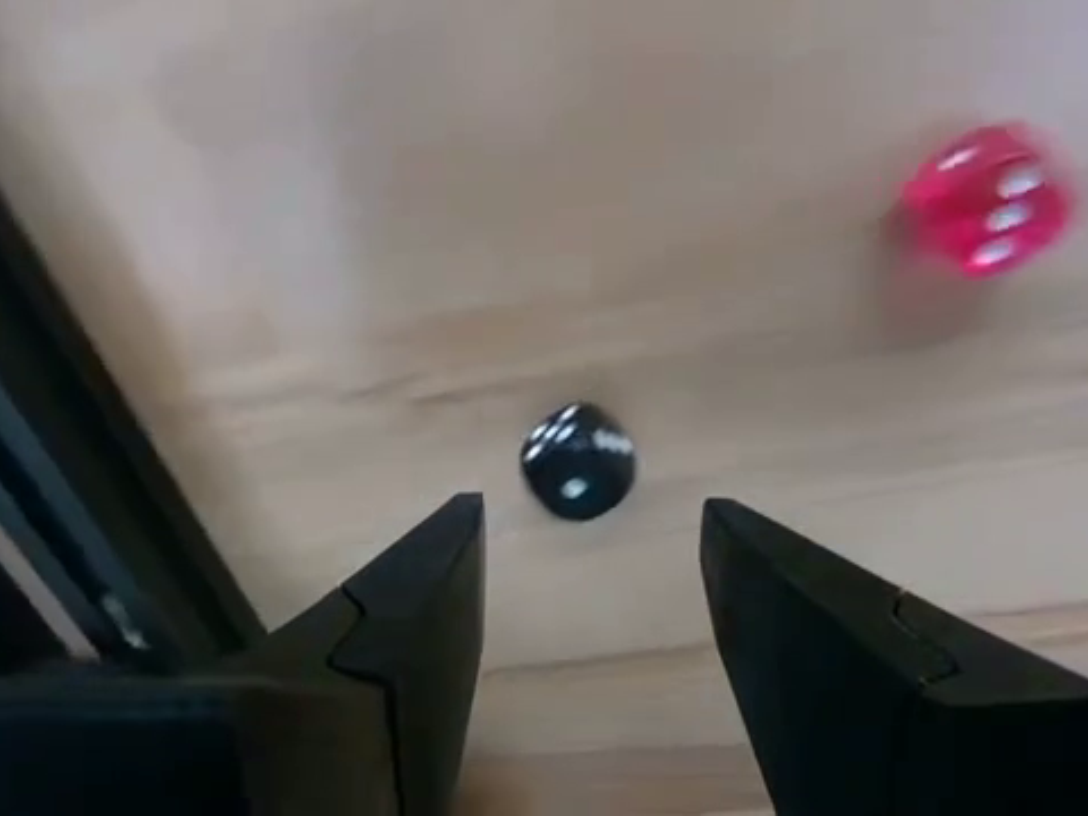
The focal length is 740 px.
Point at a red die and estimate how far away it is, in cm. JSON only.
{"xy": [984, 196], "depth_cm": 8.6}
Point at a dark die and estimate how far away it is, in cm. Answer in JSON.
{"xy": [581, 461], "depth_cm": 12.4}
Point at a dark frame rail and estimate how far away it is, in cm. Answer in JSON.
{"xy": [1, 431], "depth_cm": 12.0}
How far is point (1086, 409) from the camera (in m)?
0.110
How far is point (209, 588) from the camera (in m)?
0.149
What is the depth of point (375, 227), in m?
0.113
